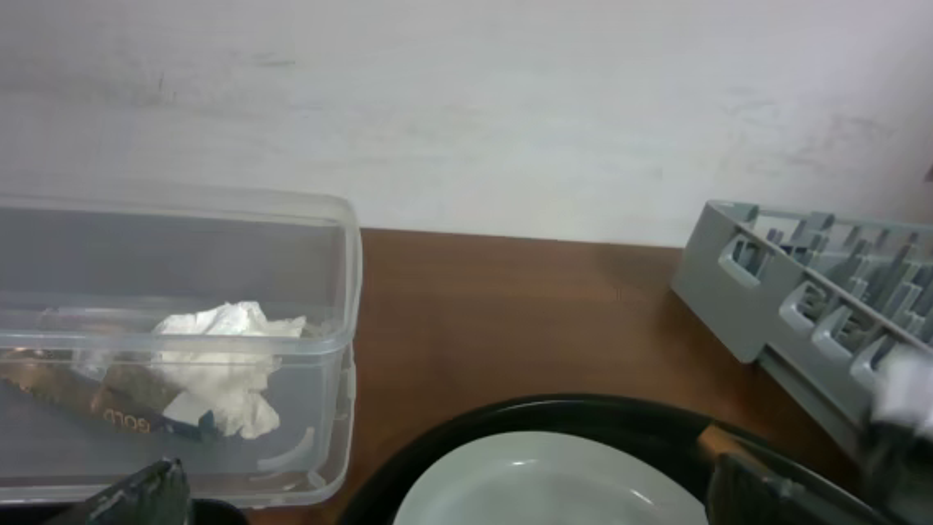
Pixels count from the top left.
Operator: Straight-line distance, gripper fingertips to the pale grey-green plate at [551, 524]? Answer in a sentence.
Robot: The separation between the fingertips and the pale grey-green plate at [551, 524] measures 23 cm.
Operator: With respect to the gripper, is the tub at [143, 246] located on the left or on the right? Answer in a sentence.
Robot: Aligning the TCP with the tub at [143, 246] requires a shift to the left.
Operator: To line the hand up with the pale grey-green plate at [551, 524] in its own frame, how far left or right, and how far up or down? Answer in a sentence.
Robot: The in-plane displacement from the gripper axis to the pale grey-green plate at [551, 524] amounts to 6 cm right and 17 cm down.
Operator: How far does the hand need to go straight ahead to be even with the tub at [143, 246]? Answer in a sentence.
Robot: The remaining forward travel before the fingers are even with the tub at [143, 246] is 30 cm.
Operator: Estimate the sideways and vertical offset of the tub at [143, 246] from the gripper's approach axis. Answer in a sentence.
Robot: The in-plane displacement from the gripper axis to the tub at [143, 246] amounts to 23 cm left and 7 cm down.
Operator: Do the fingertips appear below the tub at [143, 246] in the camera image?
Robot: Yes.
